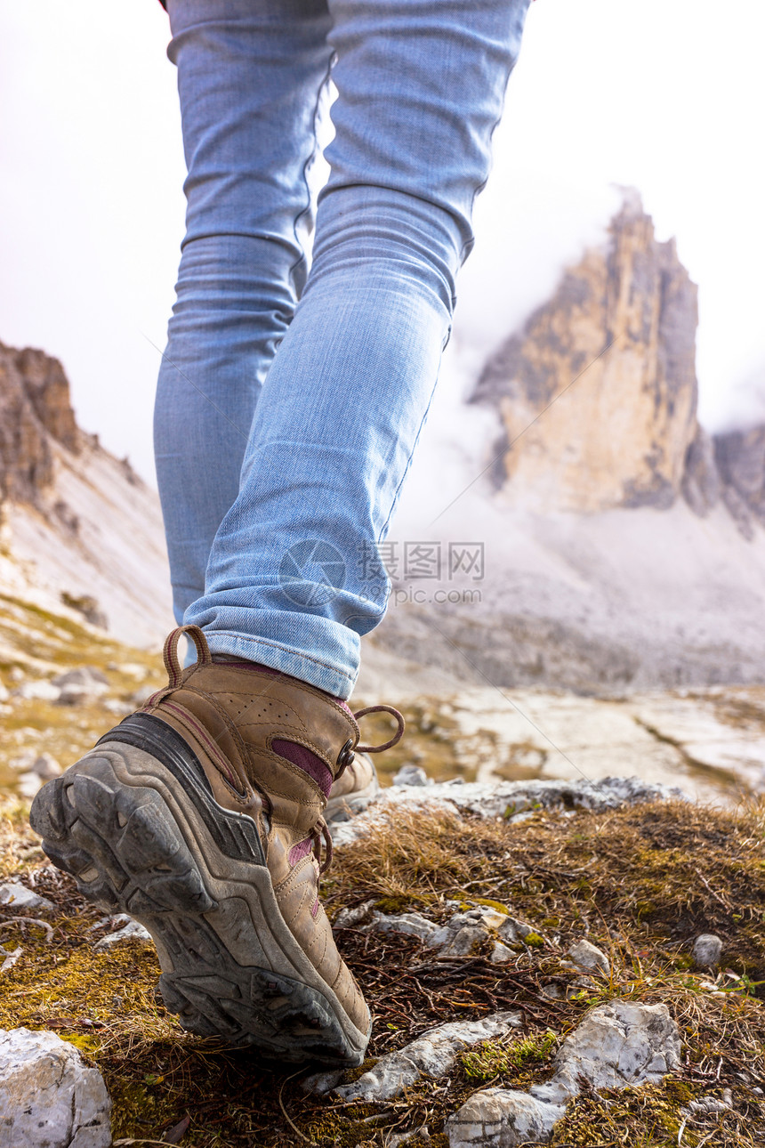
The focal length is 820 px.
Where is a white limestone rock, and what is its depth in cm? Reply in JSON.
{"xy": [502, 802], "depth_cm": 109.1}
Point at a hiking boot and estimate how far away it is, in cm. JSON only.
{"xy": [222, 850], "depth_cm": 47.6}
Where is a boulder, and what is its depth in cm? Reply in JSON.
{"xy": [427, 1056], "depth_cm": 52.5}
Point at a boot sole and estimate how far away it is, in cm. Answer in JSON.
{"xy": [195, 901], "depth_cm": 45.5}
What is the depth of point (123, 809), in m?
0.432
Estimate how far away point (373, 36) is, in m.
0.558
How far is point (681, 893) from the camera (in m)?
0.728
